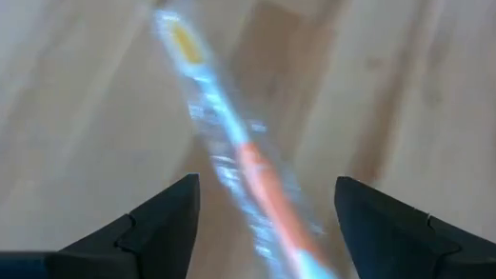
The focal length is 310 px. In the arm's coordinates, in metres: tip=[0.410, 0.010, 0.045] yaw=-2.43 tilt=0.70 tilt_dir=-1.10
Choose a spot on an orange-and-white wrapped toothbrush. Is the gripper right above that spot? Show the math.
Orange-and-white wrapped toothbrush: pixel (248, 186)
Spot straight below the gripper: (252, 203)
Offset right in the picture ~ -0.003 m
Offset up in the picture ~ 0.008 m
Picture right, in the arm's axes = (cos(yaw), sin(yaw)) = (cos(-2.43), sin(-2.43)) = (-0.757, -0.653)
Picture up, in the arm's axes = (-sin(yaw), cos(yaw)) = (0.653, -0.757)
Move = offset right * picture right + offset up * picture up = -0.003 * (-0.757, -0.653) + 0.008 * (0.653, -0.757) = (0.007, -0.004) m
Target = tip + move = (0.410, 0.010) + (0.007, -0.004) = (0.417, 0.006) m
Length of the move = sqrt(0.007**2 + (-0.004)**2) = 0.008 m
Lined up (within 0.02 m)? 0.008 < 0.02, so yes
